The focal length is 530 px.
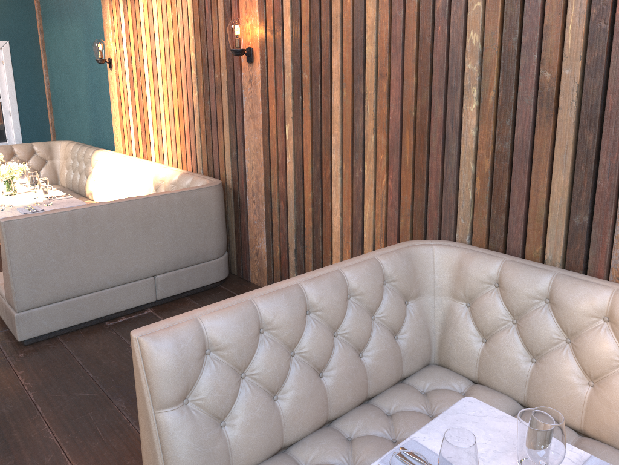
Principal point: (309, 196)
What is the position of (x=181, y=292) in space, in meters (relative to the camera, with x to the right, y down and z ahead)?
(-1.00, 0.74, 4.17)

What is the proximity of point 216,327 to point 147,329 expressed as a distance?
0.24 m

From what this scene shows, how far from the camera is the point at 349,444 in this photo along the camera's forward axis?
6.91ft

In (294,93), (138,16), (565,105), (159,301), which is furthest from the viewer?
(138,16)

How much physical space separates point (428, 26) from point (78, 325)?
2980 millimetres

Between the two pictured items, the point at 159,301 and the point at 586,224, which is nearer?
the point at 586,224

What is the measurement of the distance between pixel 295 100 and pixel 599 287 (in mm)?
2224

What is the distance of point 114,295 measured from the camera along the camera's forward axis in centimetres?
381

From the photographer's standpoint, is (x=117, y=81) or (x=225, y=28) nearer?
(x=225, y=28)

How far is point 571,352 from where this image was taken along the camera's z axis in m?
2.21

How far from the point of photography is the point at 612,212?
2237mm

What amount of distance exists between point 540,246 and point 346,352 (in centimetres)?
104

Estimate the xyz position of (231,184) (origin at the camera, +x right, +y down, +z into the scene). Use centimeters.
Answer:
(-65, -10, 448)

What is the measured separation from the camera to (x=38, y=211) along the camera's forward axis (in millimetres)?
4235

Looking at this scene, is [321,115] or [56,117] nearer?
[321,115]

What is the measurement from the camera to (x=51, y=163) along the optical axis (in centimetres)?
708

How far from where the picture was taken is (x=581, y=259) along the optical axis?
2367mm

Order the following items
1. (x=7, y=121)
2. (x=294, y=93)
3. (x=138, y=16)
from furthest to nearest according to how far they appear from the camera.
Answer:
(x=7, y=121) > (x=138, y=16) > (x=294, y=93)

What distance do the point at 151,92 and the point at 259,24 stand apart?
1946 millimetres

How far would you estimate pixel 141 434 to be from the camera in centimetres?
192

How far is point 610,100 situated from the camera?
2177 millimetres

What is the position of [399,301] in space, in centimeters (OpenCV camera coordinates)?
(43, 50, 254)

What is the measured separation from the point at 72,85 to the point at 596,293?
276 inches
